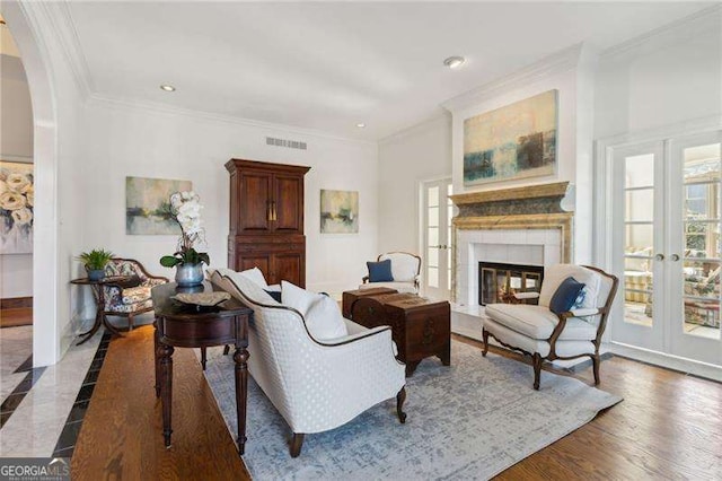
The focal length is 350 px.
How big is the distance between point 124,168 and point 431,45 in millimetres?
4437

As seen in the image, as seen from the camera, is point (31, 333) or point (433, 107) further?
point (433, 107)

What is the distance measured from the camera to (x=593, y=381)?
2.99 meters

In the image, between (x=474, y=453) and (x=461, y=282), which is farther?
(x=461, y=282)

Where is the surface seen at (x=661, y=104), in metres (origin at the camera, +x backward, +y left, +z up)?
(-3.42, -2.97, 1.34)

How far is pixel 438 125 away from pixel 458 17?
2.75 meters

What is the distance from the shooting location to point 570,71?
376cm

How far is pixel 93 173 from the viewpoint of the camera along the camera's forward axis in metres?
4.73

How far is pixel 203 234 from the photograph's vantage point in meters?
5.39

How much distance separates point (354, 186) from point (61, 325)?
493cm

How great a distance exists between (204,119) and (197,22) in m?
2.51

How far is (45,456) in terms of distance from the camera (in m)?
1.93

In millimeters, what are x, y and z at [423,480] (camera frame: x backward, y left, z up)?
(-1777, -322, -1232)

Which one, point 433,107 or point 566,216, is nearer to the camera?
point 566,216

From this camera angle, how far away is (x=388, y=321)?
3.19 meters

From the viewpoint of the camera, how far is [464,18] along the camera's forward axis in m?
3.11

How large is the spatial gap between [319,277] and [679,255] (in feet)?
16.7

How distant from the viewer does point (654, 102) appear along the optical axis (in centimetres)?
347

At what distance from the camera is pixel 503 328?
3.22 meters

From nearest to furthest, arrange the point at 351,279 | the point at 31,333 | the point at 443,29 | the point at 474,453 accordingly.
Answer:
the point at 474,453
the point at 443,29
the point at 31,333
the point at 351,279

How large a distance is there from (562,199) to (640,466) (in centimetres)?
265

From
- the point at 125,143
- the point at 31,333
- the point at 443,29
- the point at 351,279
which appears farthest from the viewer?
the point at 351,279

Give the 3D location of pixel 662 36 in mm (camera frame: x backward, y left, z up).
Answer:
(-3369, -2939, 1983)
